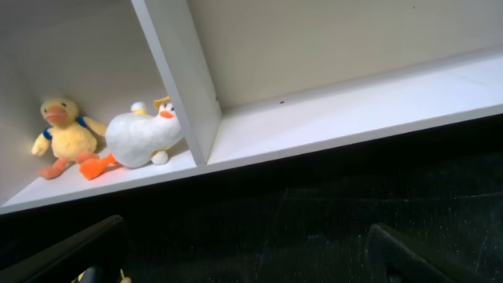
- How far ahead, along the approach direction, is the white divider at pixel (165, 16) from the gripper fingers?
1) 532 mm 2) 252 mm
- 2
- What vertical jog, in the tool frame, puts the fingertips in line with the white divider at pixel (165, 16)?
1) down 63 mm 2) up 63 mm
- 2
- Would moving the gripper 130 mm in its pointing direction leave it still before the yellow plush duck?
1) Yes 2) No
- 1
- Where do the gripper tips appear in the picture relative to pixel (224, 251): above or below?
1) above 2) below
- 1
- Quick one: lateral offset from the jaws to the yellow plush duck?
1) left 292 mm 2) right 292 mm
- 1
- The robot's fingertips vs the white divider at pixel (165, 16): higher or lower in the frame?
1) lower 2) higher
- 1
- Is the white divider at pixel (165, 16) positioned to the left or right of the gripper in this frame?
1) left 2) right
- 1
